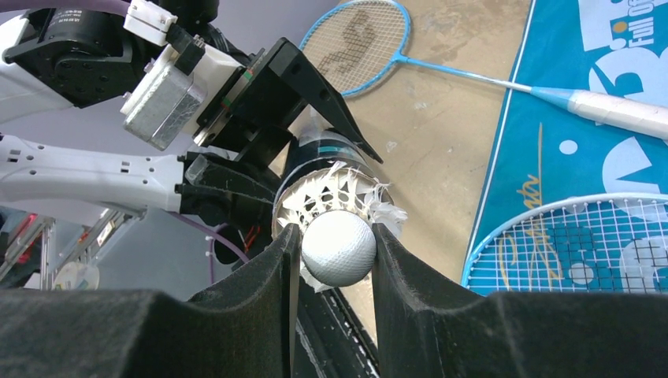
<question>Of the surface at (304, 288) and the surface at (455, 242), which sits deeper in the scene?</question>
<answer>the surface at (304, 288)</answer>
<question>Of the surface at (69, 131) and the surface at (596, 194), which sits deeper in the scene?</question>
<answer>the surface at (69, 131)</answer>
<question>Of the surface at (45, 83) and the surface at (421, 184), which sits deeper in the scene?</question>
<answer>the surface at (421, 184)</answer>
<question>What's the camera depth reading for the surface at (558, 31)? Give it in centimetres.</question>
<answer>38.3 cm</answer>
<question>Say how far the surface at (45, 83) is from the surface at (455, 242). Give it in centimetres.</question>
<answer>40.4 cm</answer>
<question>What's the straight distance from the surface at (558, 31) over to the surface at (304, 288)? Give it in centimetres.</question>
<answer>44.2 cm</answer>
